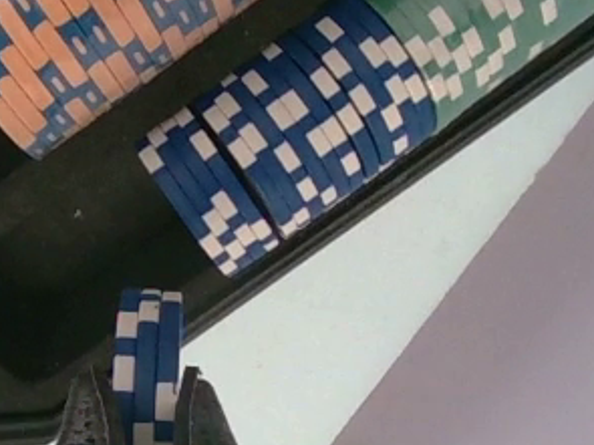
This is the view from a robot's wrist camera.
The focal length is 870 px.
Depth reading at pixel (514, 228)? I need it in millimetres. Just the number. 350
Please determine whether pixel (448, 417) is closer to the camera than pixel (337, 13). Return a boolean. False
Depth of pixel (492, 363) from the viewer? I need it in millimetres. Just the number. 362
Is pixel (367, 313) or is pixel (278, 206) the farther one from the camera? pixel (367, 313)
